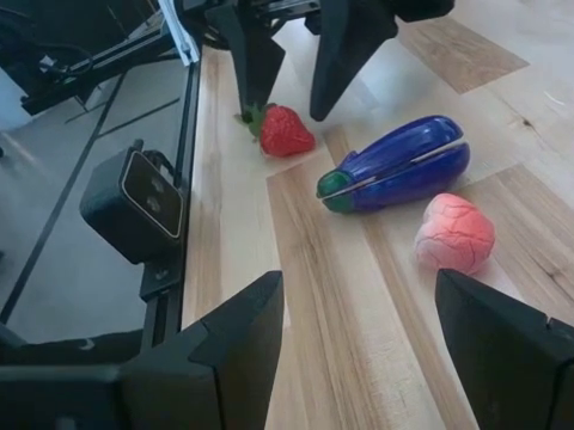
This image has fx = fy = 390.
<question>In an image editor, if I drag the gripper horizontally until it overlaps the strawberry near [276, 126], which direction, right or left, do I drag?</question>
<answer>left</answer>
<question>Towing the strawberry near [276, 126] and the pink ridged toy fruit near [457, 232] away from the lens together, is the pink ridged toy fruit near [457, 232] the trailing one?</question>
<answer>yes</answer>
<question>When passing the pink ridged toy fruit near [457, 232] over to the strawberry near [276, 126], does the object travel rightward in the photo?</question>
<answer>no</answer>
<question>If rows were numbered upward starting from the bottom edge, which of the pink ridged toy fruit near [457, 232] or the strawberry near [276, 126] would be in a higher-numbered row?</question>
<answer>the strawberry</answer>
